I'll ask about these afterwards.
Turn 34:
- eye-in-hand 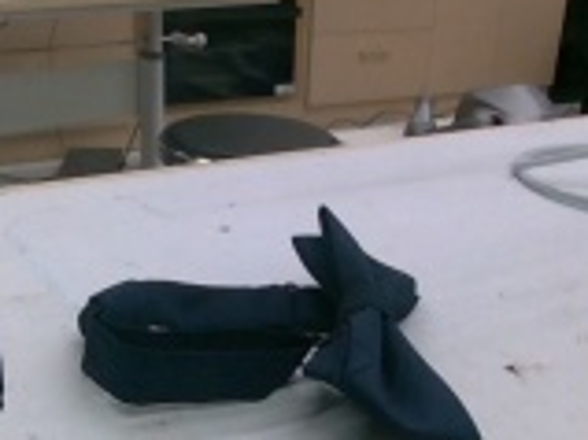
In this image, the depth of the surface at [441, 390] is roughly 22.6 cm.
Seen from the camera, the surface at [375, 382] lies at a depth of 20.9 cm.
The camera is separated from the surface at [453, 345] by 28.0 cm.
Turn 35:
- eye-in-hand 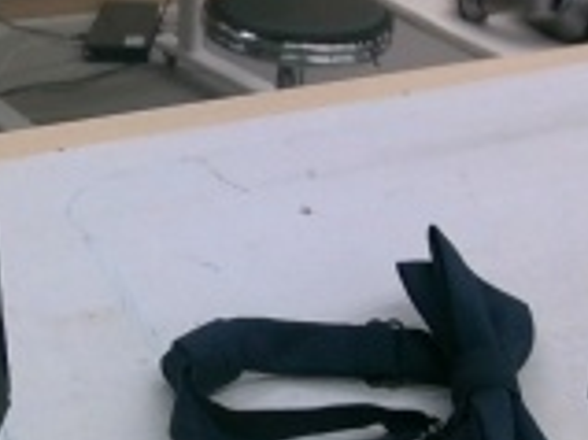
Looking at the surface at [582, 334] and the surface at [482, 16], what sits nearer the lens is the surface at [582, 334].
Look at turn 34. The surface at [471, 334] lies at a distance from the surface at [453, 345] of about 1.2 cm.
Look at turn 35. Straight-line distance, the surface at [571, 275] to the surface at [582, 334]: 3.7 cm.
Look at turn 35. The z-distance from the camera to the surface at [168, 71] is 217.9 cm.
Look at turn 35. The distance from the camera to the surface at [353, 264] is 30.8 cm.
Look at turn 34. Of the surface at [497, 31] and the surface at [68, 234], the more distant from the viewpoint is the surface at [497, 31].
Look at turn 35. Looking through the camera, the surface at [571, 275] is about 31.5 cm away.
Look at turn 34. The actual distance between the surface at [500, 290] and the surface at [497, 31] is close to 341.7 cm.
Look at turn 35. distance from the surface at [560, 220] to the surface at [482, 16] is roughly 242.9 cm
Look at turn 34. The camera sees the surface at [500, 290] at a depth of 32.7 cm.
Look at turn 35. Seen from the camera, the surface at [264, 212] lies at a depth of 33.6 cm.
